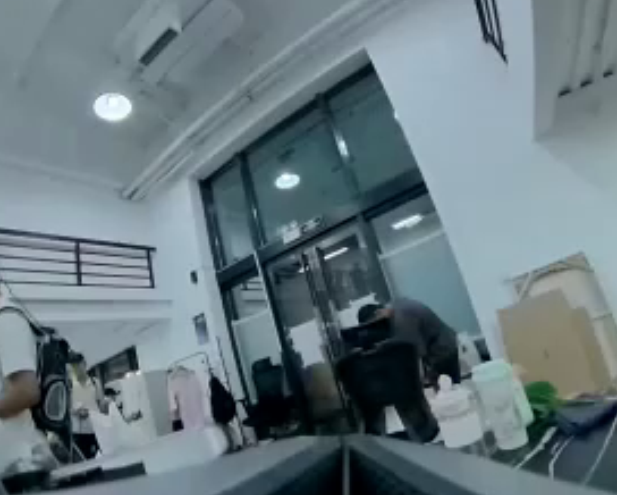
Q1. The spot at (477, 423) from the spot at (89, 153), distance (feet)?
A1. approximately 20.4 feet

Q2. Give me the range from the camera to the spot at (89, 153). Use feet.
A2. approximately 16.6 feet

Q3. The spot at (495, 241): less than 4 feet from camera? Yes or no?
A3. no

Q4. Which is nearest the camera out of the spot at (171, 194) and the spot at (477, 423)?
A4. the spot at (477, 423)

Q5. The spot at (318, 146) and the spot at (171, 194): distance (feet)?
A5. approximately 8.8 feet

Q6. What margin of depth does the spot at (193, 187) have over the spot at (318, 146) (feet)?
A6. approximately 2.8 feet

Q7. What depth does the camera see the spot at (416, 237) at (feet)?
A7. approximately 12.6 feet

